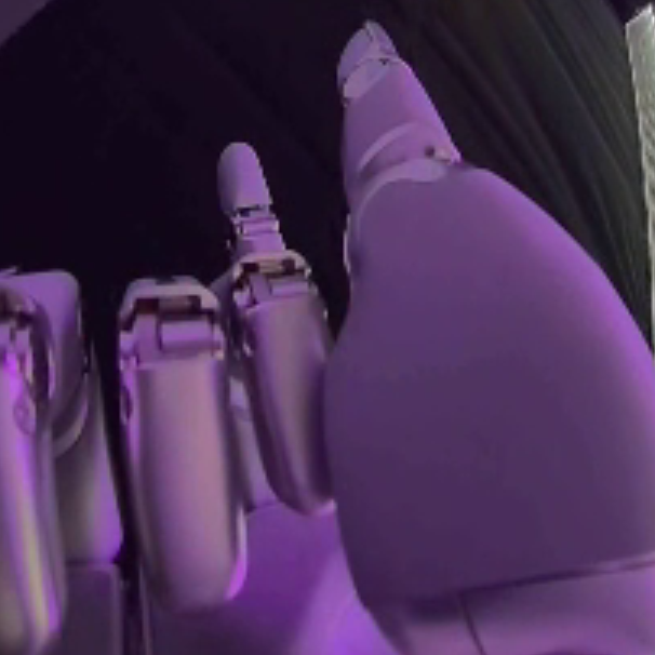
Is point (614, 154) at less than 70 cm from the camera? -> No
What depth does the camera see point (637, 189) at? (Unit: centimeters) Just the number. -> 150
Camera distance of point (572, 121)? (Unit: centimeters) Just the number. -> 127
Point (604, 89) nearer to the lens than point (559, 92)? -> No
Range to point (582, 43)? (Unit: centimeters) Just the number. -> 148
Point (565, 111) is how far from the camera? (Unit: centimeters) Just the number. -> 126
